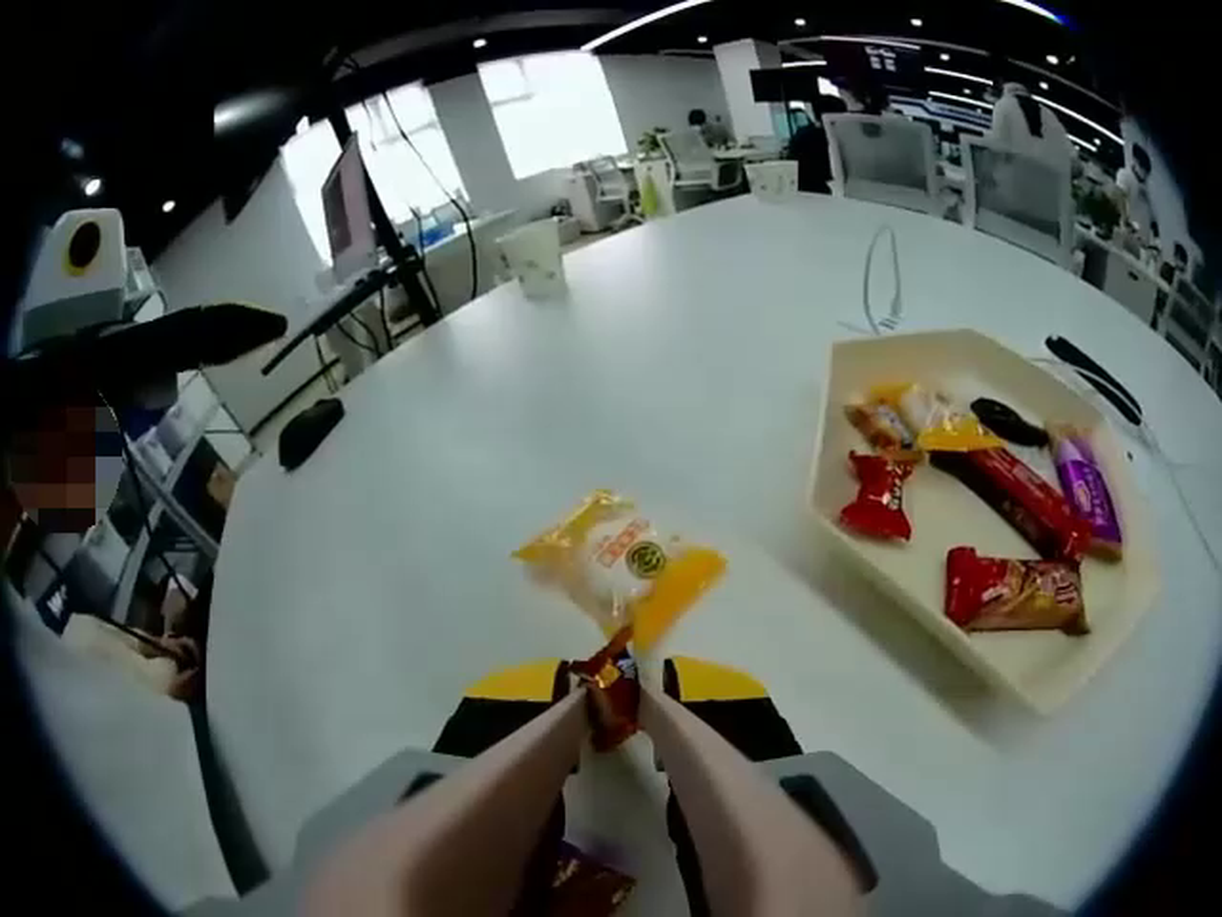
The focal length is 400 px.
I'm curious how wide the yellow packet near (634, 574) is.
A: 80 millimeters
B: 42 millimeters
B
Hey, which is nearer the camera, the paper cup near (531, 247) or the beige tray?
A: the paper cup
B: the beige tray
B
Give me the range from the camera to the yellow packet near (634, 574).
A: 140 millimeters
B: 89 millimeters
A
